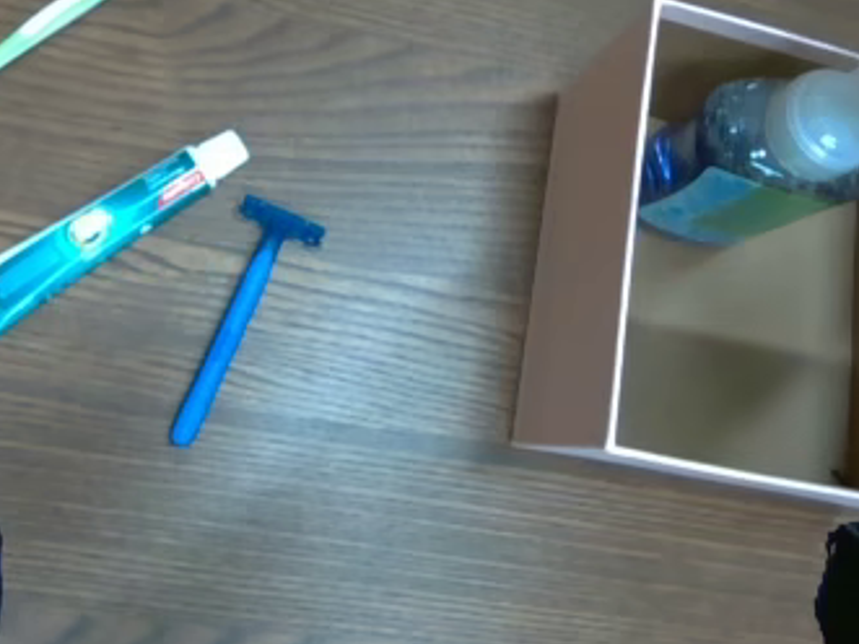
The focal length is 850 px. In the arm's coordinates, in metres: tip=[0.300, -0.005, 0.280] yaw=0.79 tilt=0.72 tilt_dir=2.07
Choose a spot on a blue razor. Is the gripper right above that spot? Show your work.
Blue razor: pixel (284, 224)
Going straight down, the gripper lands at: (254, 474)
Gap right in the image ≈ 0.008 m
Gap up in the image ≈ 0.111 m
Image right, in the arm's axes = (cos(yaw), sin(yaw)) = (cos(0.79), sin(0.79)) = (0.704, 0.710)
Image up, in the arm's axes = (-sin(yaw), cos(yaw)) = (-0.710, 0.704)
Move = gap right × image right + gap up × image up = 0.008 × (0.704, 0.710) + 0.111 × (-0.710, 0.704) = (-0.073, 0.084) m
Target = tip + move = (0.300, -0.005) + (-0.073, 0.084) = (0.227, 0.079) m
Distance to move = √((-0.073)² + 0.084²) = 0.111 m
Lined up (within 0.02 m)? 0.111 ≥ 0.02, so no
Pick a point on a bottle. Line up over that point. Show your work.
Bottle: pixel (761, 162)
Going straight down, the gripper lands at: (254, 474)
Gap right in the image ≈ 0.189 m
Gap up in the image ≈ 0.124 m
Image right, in the arm's axes = (cos(yaw), sin(yaw)) = (cos(0.79), sin(0.79)) = (0.704, 0.710)
Image up, in the arm's axes = (-sin(yaw), cos(yaw)) = (-0.710, 0.704)
Move = gap right × image right + gap up × image up = 0.189 × (0.704, 0.710) + 0.124 × (-0.710, 0.704) = (0.045, 0.221) m
Target = tip + move = (0.300, -0.005) + (0.045, 0.221) = (0.345, 0.216) m
Distance to move = √(0.045² + 0.221²) = 0.226 m
Lined up already (within 0.02 m)? 0.226 ≥ 0.02, so no
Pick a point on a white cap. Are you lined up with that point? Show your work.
White cap: pixel (219, 151)
Going straight down, the gripper lands at: (254, 474)
Gap right in the image ≈ -0.023 m
Gap up in the image ≈ 0.140 m
Image right, in the arm's axes = (cos(yaw), sin(yaw)) = (cos(0.79), sin(0.79)) = (0.704, 0.710)
Image up, in the arm's axes = (-sin(yaw), cos(yaw)) = (-0.710, 0.704)
Move = gap right × image right + gap up × image up = -0.023 × (0.704, 0.710) + 0.140 × (-0.710, 0.704) = (-0.116, 0.082) m
Target = tip + move = (0.300, -0.005) + (-0.116, 0.082) = (0.184, 0.077) m
Distance to move = √((-0.116)² + 0.082²) = 0.142 m
Lined up (within 0.02 m)? 0.142 ≥ 0.02, so no
